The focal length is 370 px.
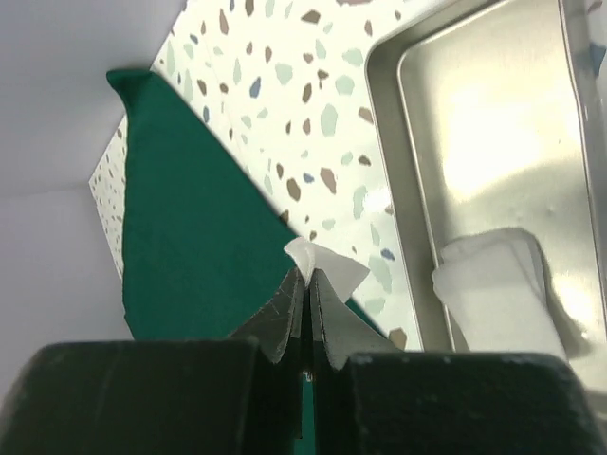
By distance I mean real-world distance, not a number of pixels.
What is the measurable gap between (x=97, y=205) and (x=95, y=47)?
458 millimetres

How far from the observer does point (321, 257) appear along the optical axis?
0.487 feet

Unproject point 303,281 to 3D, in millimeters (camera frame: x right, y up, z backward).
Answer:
(-3, -16, -127)

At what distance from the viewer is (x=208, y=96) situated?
1.160ft

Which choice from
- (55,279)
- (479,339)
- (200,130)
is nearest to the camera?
(479,339)

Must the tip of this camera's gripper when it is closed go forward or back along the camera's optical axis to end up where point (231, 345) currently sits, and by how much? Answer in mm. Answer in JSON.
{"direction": "back", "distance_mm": 115}

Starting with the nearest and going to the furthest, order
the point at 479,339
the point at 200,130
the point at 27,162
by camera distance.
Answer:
the point at 479,339
the point at 200,130
the point at 27,162

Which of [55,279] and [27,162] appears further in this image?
[55,279]

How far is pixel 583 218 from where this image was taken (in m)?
0.159

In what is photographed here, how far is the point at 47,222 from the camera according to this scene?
0.755 meters

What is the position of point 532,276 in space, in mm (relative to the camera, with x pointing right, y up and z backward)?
(107, -21, -178)

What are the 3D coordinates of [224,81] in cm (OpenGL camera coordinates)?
(-7.7, 13.5, -32.9)

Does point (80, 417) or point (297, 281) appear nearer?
point (80, 417)

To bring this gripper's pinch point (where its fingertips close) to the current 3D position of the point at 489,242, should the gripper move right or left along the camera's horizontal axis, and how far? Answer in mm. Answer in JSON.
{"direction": "right", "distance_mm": 95}

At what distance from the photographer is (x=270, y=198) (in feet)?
1.056

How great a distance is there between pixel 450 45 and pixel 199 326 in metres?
0.444

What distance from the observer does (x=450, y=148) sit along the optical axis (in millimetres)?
197

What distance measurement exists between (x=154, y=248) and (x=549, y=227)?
1.706 feet

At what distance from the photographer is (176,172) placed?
435mm

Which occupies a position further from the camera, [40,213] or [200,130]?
[40,213]

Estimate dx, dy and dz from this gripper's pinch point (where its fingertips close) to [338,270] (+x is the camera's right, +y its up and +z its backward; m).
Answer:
(0.013, 0.002, -0.007)

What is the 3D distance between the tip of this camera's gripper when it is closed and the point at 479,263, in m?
0.105

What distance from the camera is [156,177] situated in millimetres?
483

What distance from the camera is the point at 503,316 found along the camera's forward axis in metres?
0.197

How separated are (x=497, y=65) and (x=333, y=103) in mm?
105

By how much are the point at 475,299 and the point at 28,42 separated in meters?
0.430

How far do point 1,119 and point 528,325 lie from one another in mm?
583
